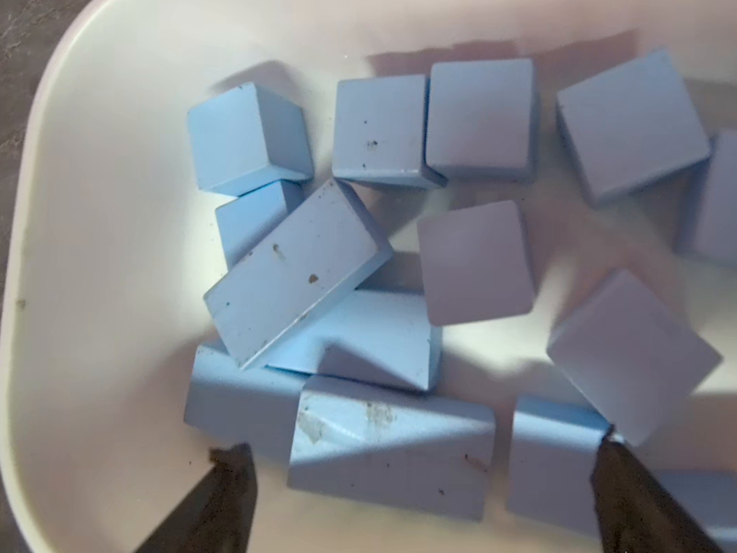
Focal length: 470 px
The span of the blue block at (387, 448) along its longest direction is 6.0 cm.
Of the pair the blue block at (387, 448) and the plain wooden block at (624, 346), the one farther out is the blue block.
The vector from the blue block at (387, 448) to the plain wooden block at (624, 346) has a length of 7.5 cm.
